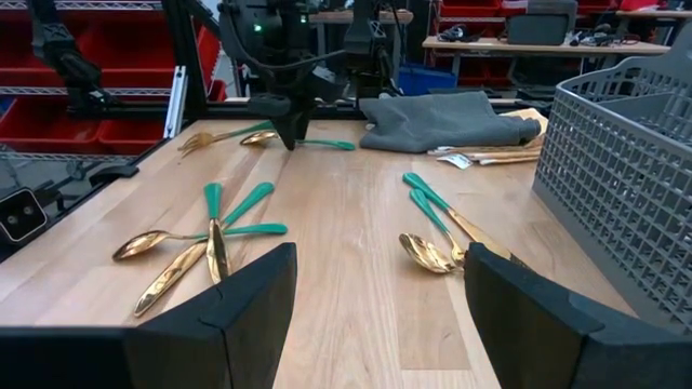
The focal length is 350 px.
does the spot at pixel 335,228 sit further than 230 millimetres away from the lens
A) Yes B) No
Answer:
A) Yes
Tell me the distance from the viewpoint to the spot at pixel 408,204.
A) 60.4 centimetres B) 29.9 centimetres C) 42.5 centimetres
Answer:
C) 42.5 centimetres
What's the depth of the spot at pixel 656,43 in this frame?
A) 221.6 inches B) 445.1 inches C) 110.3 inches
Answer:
C) 110.3 inches
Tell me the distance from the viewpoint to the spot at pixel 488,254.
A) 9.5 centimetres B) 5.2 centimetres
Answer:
A) 9.5 centimetres
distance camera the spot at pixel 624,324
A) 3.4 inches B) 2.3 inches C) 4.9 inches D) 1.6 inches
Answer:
B) 2.3 inches
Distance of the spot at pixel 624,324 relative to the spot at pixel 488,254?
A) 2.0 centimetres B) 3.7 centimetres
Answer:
B) 3.7 centimetres
